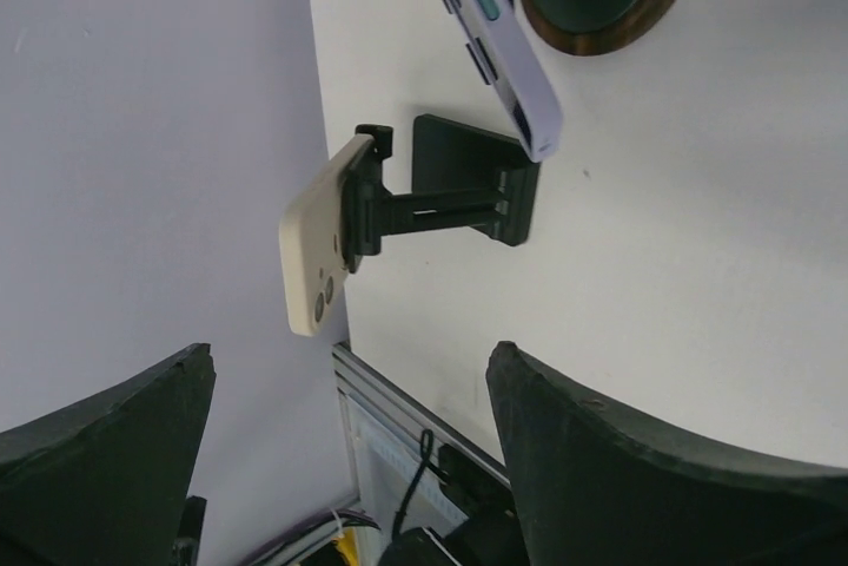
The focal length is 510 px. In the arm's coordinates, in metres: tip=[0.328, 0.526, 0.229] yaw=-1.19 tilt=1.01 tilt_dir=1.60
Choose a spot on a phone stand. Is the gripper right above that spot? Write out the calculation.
Phone stand: pixel (475, 176)
Spot straight below the gripper: (701, 195)
Gap right in the picture ≈ -0.134 m
Gap up in the picture ≈ -0.030 m (measured parallel to the ground, though from here the point appears above the landing spot)
Picture right, in the arm's axes = (cos(yaw), sin(yaw)) = (cos(-1.19), sin(-1.19)) = (0.372, -0.928)
Picture up, in the arm's axes = (-sin(yaw), cos(yaw)) = (0.928, 0.372)
Move = gap right × picture right + gap up × picture up = -0.134 × (0.372, -0.928) + (-0.030) × (0.928, 0.372) = (-0.078, 0.113) m
New position = tip + move = (0.328, 0.526) + (-0.078, 0.113) = (0.250, 0.639) m
Length of the move = √((-0.078)² + 0.113²) = 0.137 m
Lined up (within 0.02 m)? 0.137 ≥ 0.02, so no
